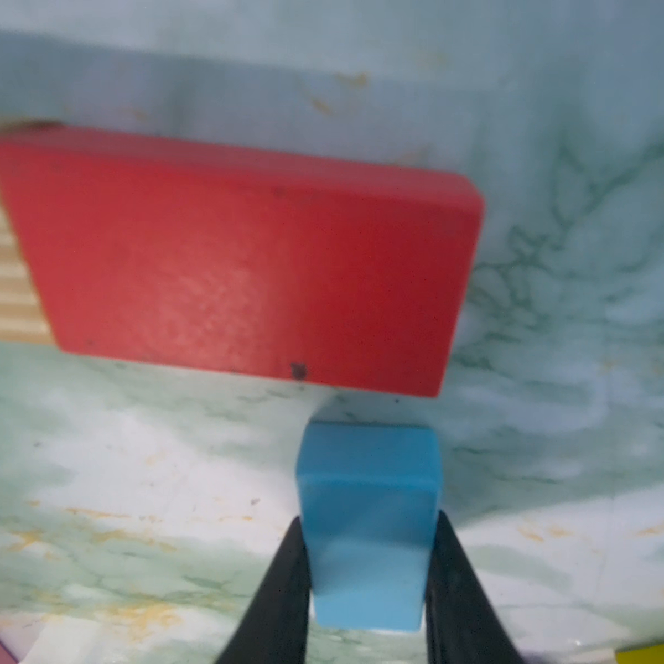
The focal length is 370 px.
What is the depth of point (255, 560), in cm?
11.2
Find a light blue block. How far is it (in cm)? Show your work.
Pixel: (369, 471)
Edge pixels: (302, 524), (434, 530)
Size in pixels = √((434 − 302)² + (530 − 524)²) = 132 px
True size ≈ 2.8 cm
Distance = focal length × true size ÷ size in pixels = 370 × 2.8 ÷ 132 = 7.8 cm
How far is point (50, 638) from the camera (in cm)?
14.7
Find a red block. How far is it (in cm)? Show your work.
Pixel: (207, 257)
Edge pixels: (15, 232), (464, 288)
Size in pixels = √((464 − 15)² + (288 − 232)²) = 452 px
True size ≈ 6.1 cm
Distance = focal length × true size ÷ size in pixels = 370 × 6.1 ÷ 452 = 5.0 cm
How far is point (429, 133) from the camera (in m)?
0.05
